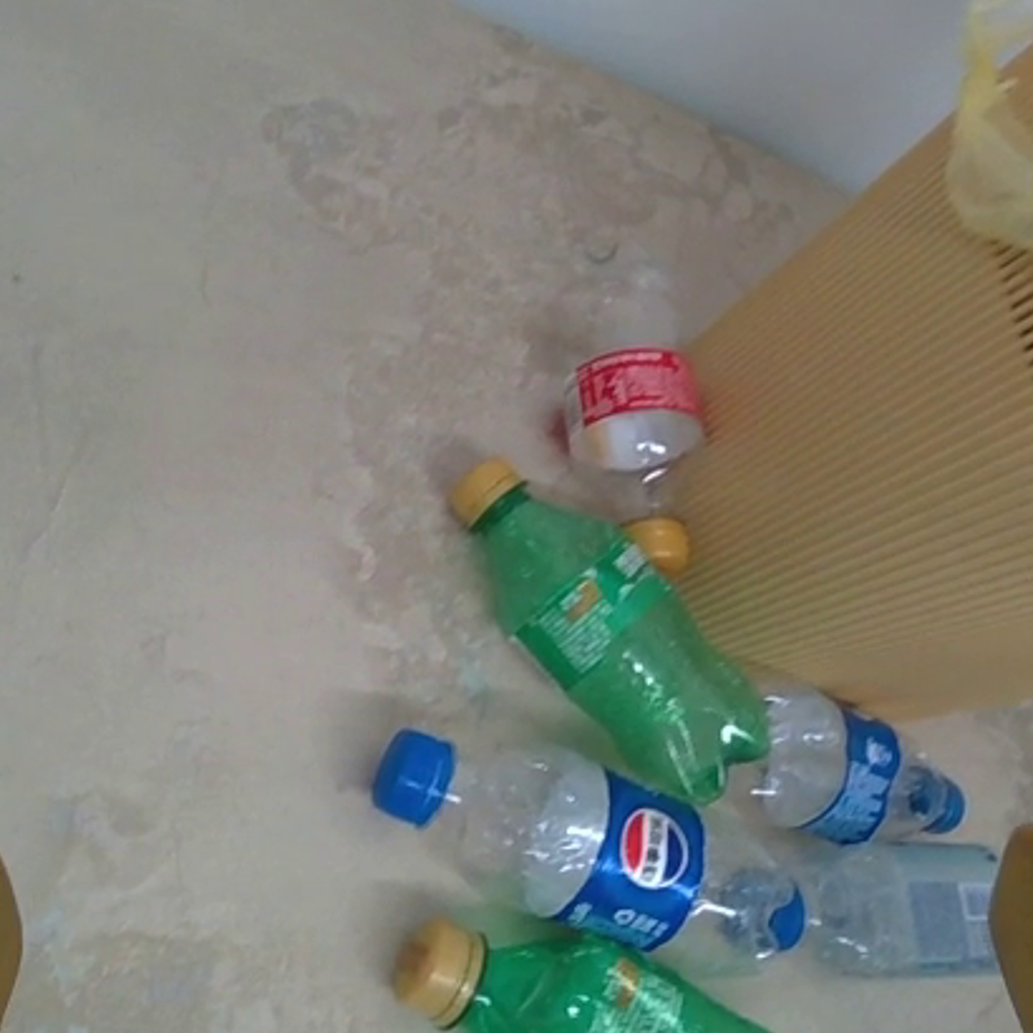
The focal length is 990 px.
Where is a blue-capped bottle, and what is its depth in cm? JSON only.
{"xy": [550, 832], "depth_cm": 33.0}
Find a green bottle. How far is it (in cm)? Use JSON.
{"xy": [588, 1029], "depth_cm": 33.0}
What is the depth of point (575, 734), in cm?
41.1
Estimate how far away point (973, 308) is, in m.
0.335
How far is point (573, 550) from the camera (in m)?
0.387
